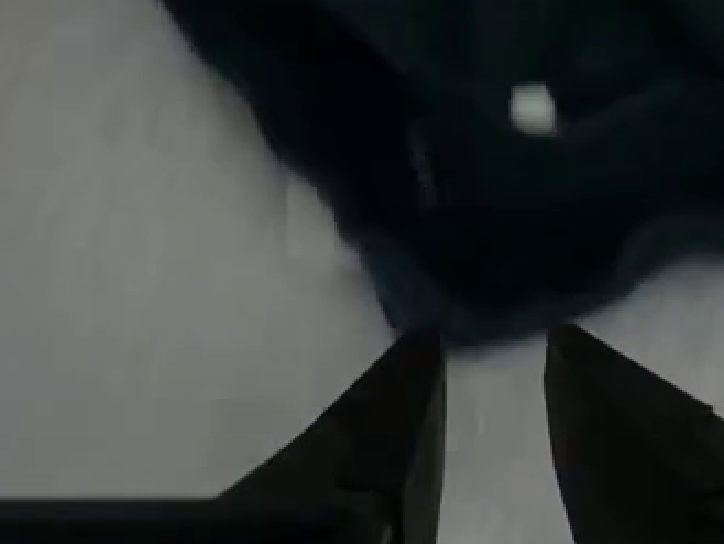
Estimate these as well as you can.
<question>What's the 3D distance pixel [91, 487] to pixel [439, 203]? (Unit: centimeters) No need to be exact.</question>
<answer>Straight line: 13 cm.</answer>
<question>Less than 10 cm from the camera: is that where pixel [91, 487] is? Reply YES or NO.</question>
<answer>NO</answer>
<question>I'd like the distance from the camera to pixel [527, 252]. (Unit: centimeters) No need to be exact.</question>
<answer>About 19 cm.</answer>
